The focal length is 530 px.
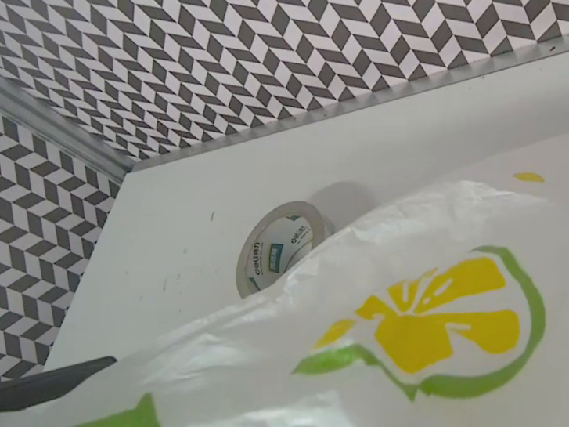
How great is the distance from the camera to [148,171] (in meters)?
0.80

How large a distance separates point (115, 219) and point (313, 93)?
1.165 feet

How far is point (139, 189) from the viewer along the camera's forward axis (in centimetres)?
79.3

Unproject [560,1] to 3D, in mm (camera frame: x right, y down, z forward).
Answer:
(238, -171, 410)

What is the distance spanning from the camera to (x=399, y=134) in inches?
20.28

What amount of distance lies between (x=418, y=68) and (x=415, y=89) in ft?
0.07

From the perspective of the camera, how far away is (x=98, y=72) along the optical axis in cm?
68.8

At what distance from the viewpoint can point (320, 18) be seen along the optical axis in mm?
514

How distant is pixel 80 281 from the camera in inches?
30.66

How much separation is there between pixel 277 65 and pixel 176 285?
260 millimetres

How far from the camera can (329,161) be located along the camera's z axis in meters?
0.56

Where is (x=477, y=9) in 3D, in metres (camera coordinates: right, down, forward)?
(0.175, -0.173, 0.445)

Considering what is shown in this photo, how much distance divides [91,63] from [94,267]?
0.26 m

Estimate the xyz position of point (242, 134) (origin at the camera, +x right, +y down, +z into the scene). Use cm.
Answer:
(-4.7, -9.6, 70.5)

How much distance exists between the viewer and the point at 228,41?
57.9cm

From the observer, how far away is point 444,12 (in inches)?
18.13

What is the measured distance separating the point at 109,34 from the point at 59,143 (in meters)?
0.26
